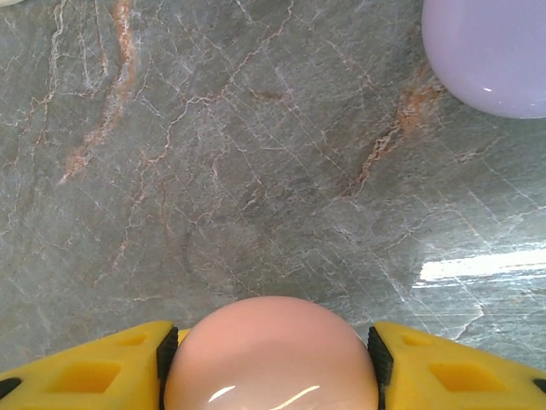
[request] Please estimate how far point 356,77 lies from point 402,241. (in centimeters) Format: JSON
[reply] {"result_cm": 5.9}
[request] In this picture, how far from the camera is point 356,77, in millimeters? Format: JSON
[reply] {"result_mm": 112}
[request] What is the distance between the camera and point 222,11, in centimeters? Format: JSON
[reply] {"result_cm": 12.1}
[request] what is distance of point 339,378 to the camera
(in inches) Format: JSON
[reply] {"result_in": 2.9}
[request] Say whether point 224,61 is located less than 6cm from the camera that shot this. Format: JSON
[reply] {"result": false}
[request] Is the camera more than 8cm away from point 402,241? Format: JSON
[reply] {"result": true}
